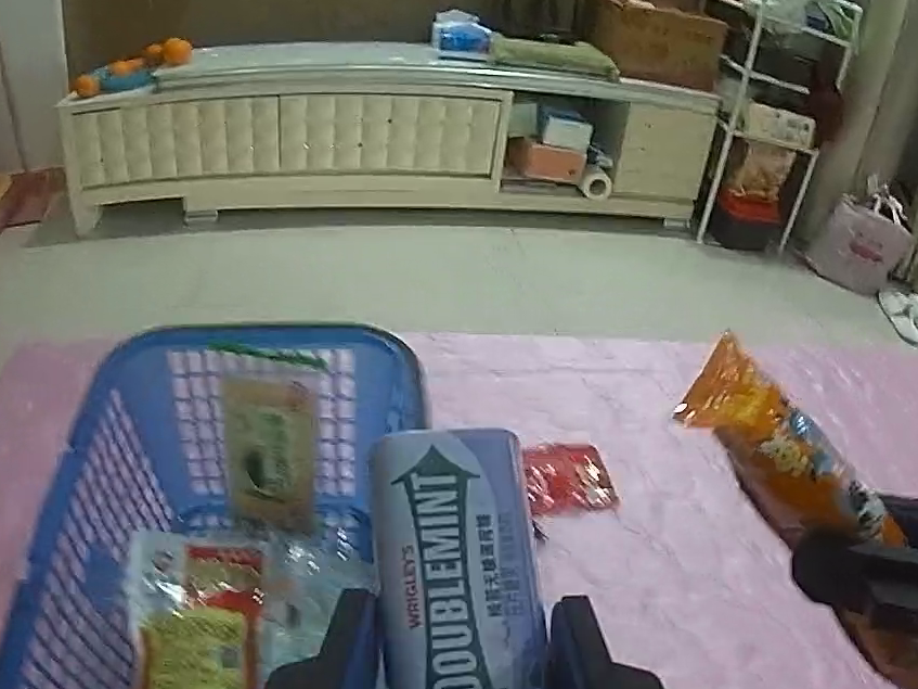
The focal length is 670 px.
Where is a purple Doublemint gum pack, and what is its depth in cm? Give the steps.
Location: (469, 641)
Edge pixels: (382, 655), (546, 635)
Span in pixels = √((546 - 382)² + (655 - 635)²) = 165 px
Physical span ≈ 2.6 cm
Distance = focal length × physical span / span in pixels = 670 × 2.6 / 165 = 10.6 cm
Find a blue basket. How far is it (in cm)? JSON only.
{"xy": [61, 576], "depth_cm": 25.1}
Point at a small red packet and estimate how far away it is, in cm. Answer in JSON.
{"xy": [567, 476], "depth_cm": 47.0}
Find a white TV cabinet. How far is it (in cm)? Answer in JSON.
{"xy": [386, 142], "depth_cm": 151.3}
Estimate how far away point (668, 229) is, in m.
1.810
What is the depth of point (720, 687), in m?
0.361
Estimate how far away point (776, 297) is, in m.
1.632
